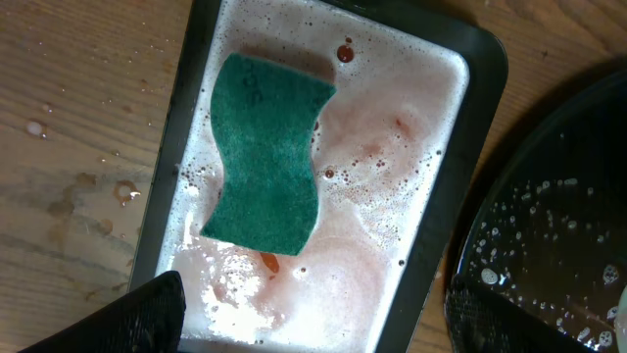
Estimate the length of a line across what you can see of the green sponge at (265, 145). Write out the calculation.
Real size: about 12.4 cm
Opposite edges: (251, 248), (277, 65)
Size in the image = sqrt((277 - 251)^2 + (248 - 65)^2) = 185 px
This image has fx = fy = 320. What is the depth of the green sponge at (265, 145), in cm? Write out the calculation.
Depth = focal length * real size / size in the image = 320 * 12.4 / 185 = 21.4 cm
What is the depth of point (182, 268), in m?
0.225
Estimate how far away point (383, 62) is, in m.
0.217
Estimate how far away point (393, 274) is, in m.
0.249
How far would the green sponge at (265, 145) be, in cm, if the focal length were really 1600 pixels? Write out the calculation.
Depth = focal length * real size / size in the image = 1600 * 12.4 / 185 = 107.2 cm
